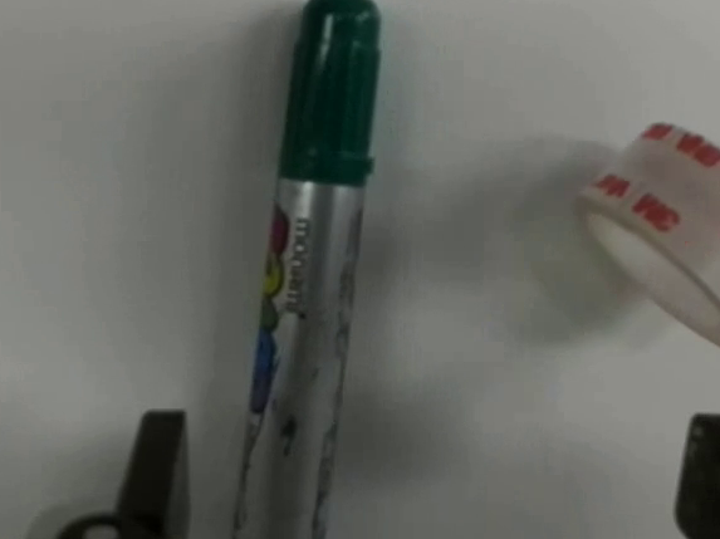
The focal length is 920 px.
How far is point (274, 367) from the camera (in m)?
0.179
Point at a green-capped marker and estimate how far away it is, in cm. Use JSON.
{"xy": [303, 356], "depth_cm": 17.7}
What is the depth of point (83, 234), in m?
0.185
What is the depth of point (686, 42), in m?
0.185
